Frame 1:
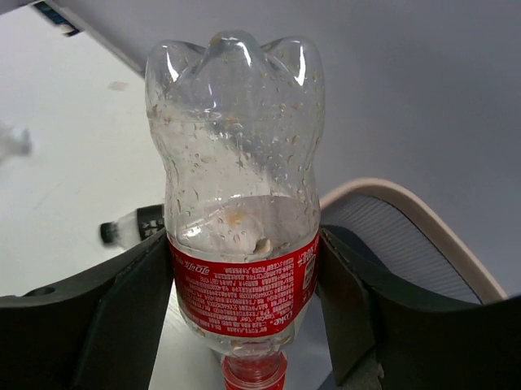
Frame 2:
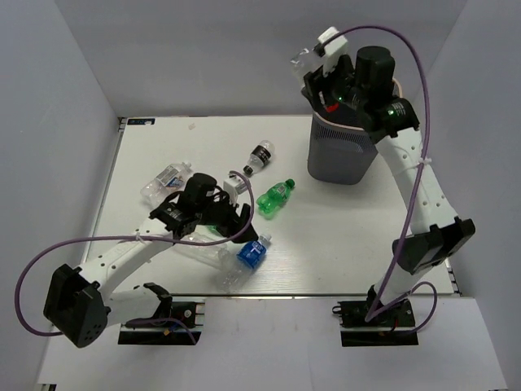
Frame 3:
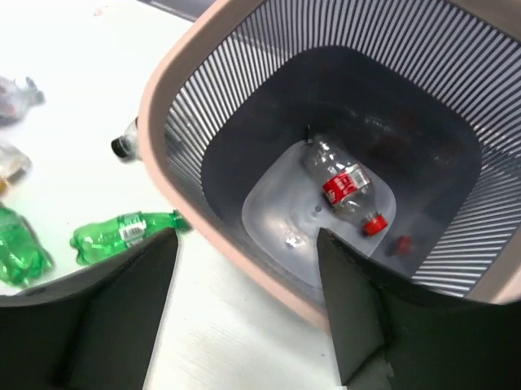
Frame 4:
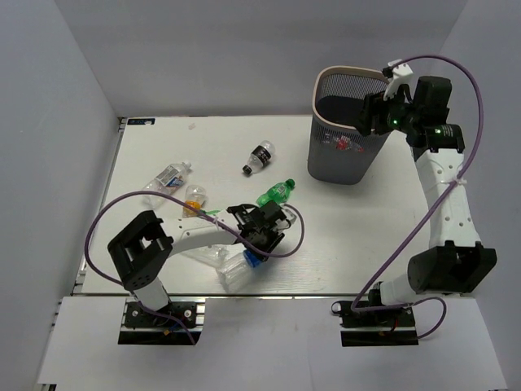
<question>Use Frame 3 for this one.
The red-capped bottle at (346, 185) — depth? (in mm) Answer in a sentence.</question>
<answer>The image puts the red-capped bottle at (346, 185) at a depth of 439mm.</answer>
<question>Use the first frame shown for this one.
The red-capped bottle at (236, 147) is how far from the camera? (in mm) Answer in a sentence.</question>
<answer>The distance from the camera to the red-capped bottle at (236, 147) comes out to 116mm.</answer>
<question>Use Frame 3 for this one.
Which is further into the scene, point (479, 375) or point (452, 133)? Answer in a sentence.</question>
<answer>Of the two, point (479, 375) and point (452, 133), the farther is point (452, 133).</answer>
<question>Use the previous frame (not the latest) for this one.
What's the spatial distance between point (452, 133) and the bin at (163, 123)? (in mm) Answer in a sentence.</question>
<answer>The distance separating point (452, 133) and the bin at (163, 123) is roughly 267mm.</answer>
